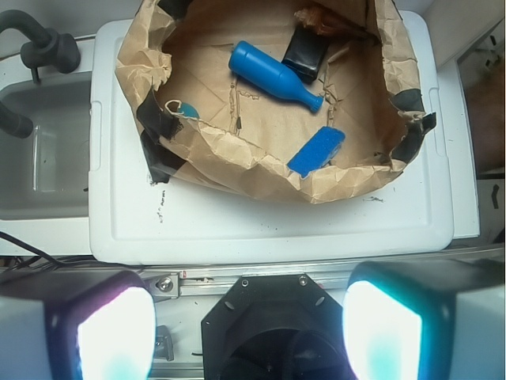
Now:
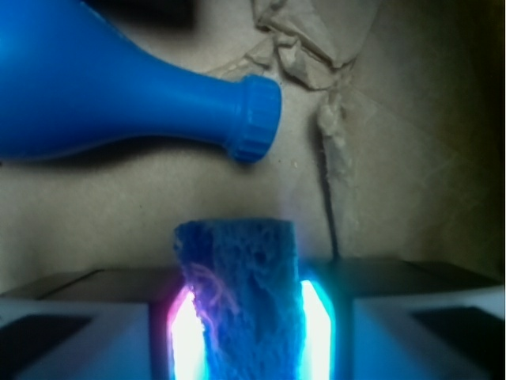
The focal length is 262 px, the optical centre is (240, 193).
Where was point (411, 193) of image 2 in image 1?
[347, 131]
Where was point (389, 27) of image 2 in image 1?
[352, 96]
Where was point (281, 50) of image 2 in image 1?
[326, 94]
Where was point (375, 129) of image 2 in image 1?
[342, 115]
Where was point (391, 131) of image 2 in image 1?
[346, 117]
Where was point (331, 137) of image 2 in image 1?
[330, 111]
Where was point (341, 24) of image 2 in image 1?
[341, 93]
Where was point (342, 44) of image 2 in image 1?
[339, 97]
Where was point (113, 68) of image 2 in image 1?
[299, 88]
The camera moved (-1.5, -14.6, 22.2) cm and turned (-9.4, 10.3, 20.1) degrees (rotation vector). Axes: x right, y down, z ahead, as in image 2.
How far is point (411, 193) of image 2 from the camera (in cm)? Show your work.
Same point in image 1: (347, 131)
Lens distortion: too large to triangulate
Estimated depth: about 6.7 cm
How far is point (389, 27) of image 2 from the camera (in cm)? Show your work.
Same point in image 1: (352, 96)
Lens distortion: too large to triangulate
Estimated depth: about 6.2 cm
